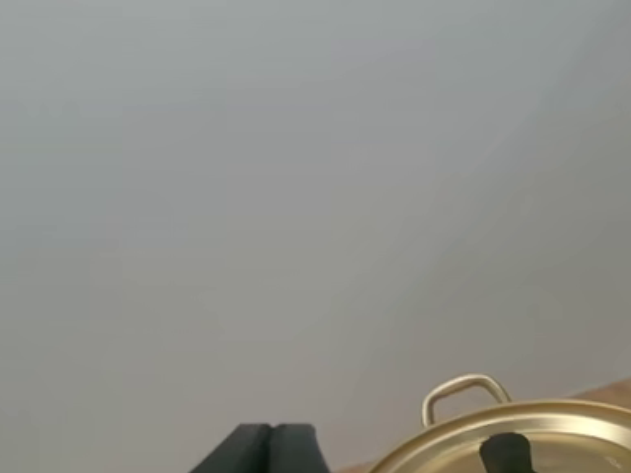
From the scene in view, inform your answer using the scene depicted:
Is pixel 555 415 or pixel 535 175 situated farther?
pixel 535 175

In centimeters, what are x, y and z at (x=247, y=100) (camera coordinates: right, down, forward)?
(-4.7, -9.2, 44.7)

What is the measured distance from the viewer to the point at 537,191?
0.46 m

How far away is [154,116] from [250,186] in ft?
0.26

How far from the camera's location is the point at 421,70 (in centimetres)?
44.3

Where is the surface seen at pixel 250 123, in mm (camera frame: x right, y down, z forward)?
(-45, -78, 450)

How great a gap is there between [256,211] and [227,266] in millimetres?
47

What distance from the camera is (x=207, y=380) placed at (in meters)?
0.49

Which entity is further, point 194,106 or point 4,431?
point 4,431

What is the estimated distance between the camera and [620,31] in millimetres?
438

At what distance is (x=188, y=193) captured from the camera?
0.46 m

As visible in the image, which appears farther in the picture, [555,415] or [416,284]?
[416,284]

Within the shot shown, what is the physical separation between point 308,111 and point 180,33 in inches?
3.90

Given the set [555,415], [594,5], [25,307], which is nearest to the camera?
[555,415]

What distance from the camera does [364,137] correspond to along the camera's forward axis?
0.45m

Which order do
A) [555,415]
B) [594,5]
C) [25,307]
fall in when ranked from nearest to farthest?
[555,415] → [594,5] → [25,307]

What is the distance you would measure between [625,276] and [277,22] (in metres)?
0.31

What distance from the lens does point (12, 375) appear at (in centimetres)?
48.7

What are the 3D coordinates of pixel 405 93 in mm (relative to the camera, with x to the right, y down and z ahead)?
(62, -98, 446)

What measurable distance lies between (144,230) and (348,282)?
153 millimetres

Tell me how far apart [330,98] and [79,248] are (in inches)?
8.27

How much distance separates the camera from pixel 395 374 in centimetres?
48.6

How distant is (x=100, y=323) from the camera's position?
0.48 meters
